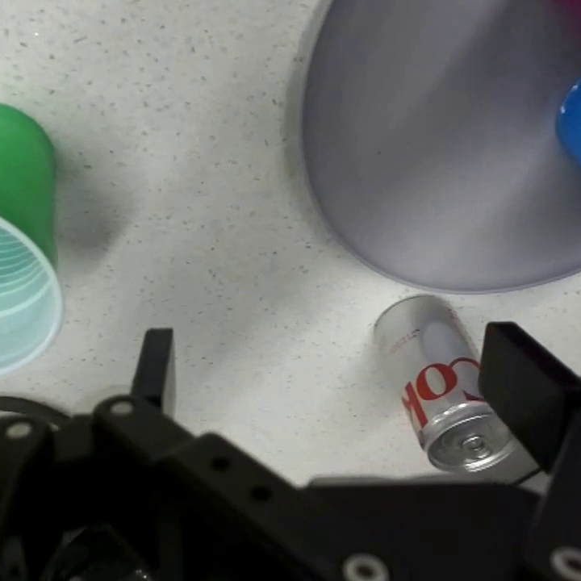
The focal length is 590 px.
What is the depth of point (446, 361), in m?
0.352
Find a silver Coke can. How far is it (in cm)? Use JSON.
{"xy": [429, 364], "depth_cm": 35.6}
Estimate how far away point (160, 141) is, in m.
0.316
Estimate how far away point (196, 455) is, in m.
0.092
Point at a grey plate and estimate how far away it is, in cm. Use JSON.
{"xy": [458, 200], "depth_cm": 35.1}
